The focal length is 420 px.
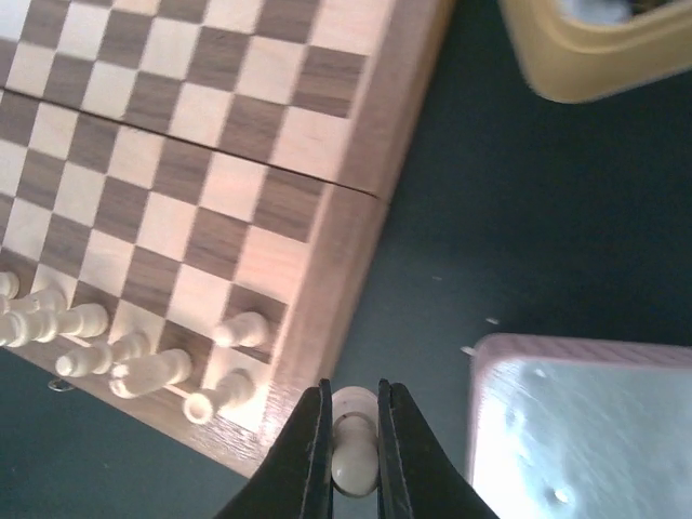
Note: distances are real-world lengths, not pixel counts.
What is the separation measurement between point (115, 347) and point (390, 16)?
19.9 cm

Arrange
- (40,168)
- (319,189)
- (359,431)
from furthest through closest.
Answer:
(40,168) > (319,189) > (359,431)

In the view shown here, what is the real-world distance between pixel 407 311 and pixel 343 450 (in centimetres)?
12.5

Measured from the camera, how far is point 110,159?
0.23 meters

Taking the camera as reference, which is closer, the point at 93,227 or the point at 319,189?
the point at 319,189

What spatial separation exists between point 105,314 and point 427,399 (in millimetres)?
171

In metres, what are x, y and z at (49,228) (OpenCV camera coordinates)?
(-0.166, -0.018, 0.237)

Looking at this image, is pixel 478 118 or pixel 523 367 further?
pixel 478 118

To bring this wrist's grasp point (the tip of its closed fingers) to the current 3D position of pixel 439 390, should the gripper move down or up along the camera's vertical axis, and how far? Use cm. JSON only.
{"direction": "down", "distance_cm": 2.8}

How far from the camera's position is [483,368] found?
0.15m

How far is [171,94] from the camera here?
0.710ft

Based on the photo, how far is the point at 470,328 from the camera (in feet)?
0.64

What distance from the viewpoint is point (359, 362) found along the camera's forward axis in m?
0.21

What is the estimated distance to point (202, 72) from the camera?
21.2 centimetres

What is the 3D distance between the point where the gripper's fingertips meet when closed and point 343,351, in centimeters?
11.6

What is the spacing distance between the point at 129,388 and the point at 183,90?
14.6 centimetres

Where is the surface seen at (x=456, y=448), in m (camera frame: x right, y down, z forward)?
(0.053, 0.087, 0.195)

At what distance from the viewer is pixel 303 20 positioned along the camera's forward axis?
0.20 metres

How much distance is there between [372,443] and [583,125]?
0.562 feet

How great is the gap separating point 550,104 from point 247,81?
0.14m

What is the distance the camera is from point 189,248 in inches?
8.27

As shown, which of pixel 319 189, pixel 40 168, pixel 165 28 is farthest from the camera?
pixel 40 168

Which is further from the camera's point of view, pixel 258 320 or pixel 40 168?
pixel 40 168

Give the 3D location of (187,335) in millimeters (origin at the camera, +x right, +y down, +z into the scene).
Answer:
(-76, 37, 209)

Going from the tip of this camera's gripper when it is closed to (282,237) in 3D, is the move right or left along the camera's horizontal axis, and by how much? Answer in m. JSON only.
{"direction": "left", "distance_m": 0.030}

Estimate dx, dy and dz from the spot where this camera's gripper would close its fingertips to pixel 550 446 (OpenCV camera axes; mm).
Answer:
(65, 27, 41)

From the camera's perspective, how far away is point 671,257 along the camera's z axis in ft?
0.57
